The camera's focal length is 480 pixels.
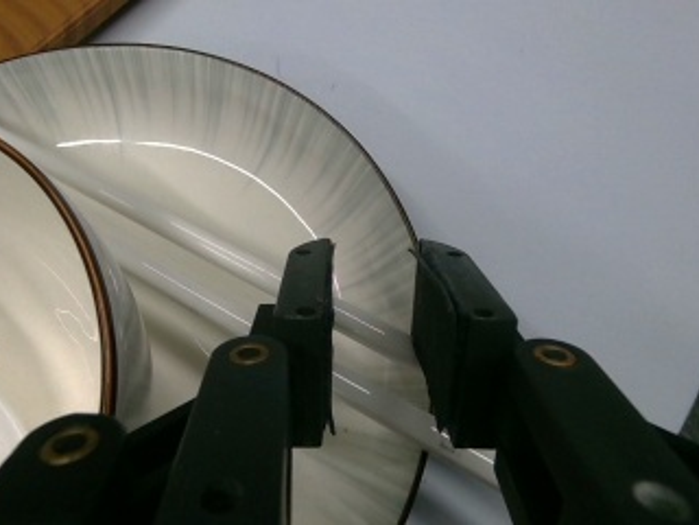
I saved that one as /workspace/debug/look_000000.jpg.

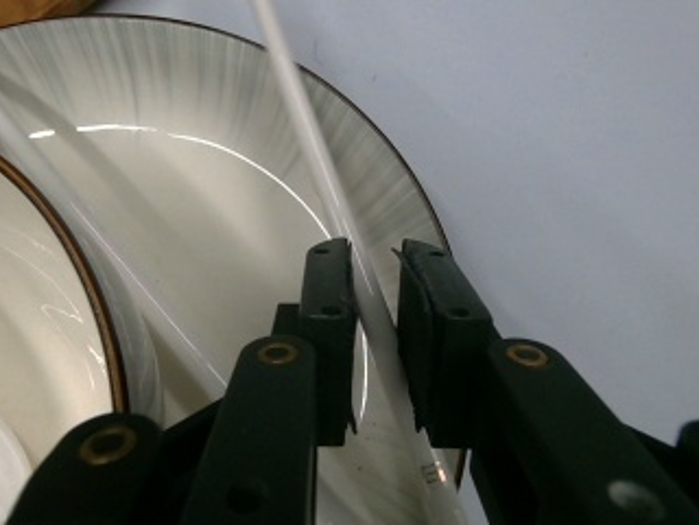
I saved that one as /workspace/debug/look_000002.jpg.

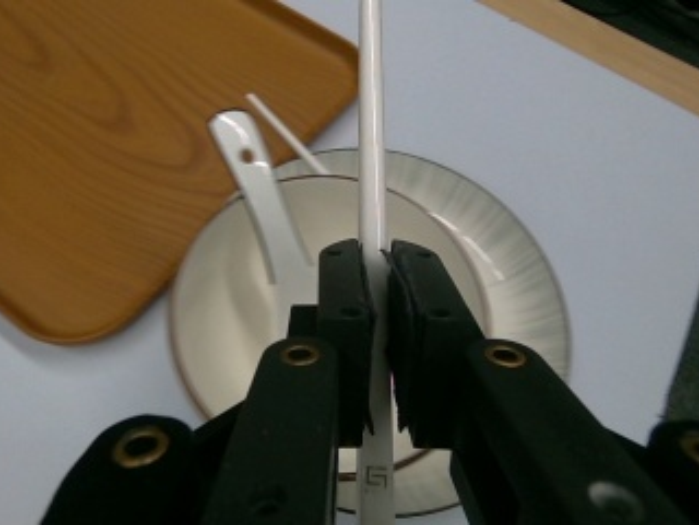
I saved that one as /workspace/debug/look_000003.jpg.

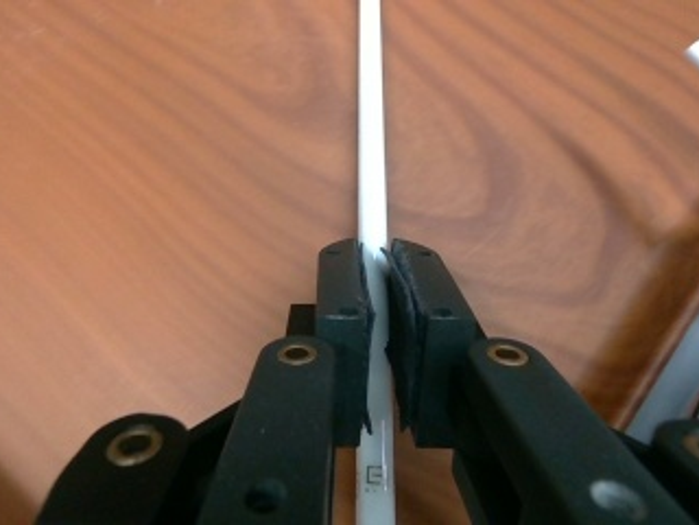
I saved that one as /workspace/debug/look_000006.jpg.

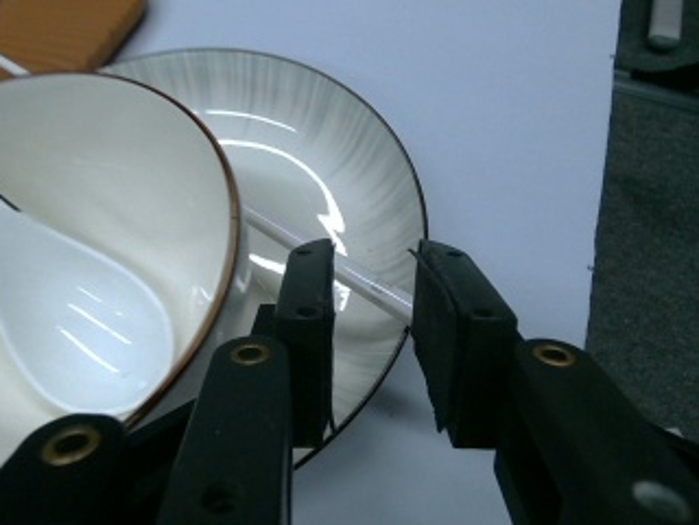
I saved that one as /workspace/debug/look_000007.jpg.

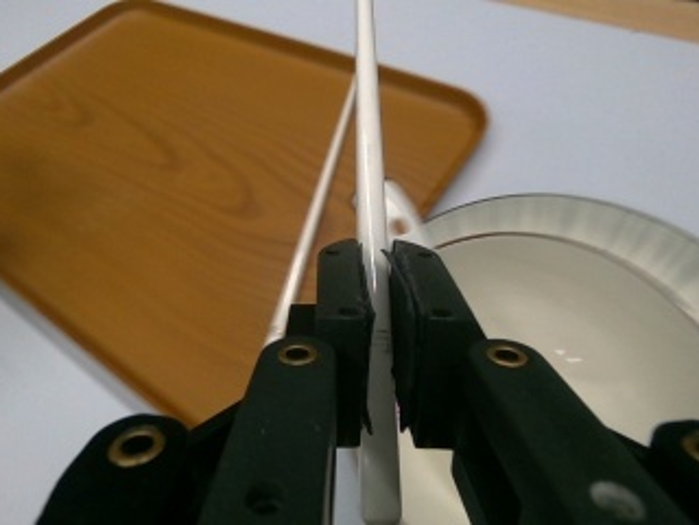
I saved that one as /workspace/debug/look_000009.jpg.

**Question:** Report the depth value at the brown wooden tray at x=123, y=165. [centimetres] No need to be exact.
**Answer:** 32 centimetres

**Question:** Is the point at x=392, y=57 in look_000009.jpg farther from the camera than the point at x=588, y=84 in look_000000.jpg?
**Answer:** yes

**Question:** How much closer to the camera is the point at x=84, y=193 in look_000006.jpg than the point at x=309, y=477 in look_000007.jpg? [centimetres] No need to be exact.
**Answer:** 4 centimetres

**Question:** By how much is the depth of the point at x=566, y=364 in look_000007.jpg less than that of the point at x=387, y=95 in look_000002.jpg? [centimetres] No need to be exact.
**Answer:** 9 centimetres

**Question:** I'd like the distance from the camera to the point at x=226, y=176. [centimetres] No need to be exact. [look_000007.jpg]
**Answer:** 11 centimetres

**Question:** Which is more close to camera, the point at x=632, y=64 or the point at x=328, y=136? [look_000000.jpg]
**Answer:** the point at x=328, y=136

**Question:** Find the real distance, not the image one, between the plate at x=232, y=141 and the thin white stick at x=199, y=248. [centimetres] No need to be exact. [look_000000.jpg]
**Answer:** 4 centimetres

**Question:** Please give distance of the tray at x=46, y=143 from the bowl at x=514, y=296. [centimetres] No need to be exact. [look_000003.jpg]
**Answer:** 27 centimetres

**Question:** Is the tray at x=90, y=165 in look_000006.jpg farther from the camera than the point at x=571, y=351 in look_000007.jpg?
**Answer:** yes

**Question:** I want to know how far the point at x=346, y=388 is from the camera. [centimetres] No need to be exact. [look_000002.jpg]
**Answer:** 7 centimetres

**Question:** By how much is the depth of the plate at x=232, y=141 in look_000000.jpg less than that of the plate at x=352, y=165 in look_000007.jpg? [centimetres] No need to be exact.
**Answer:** 4 centimetres

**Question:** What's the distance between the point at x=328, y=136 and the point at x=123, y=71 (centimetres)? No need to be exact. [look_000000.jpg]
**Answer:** 7 centimetres

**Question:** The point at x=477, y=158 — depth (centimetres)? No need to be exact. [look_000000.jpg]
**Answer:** 17 centimetres

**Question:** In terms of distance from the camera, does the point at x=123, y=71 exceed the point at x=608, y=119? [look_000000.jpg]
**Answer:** no

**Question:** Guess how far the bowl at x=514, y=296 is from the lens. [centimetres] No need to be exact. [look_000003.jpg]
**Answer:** 25 centimetres

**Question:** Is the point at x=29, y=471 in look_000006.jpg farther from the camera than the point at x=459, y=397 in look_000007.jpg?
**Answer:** yes

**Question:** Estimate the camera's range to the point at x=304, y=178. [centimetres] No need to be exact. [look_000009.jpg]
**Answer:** 30 centimetres

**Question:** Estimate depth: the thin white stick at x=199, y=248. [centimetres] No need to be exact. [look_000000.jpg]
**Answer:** 15 centimetres

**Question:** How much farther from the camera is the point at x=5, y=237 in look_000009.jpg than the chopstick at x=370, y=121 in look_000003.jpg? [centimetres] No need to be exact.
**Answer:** 19 centimetres

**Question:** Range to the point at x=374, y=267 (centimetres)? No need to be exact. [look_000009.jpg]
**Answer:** 10 centimetres

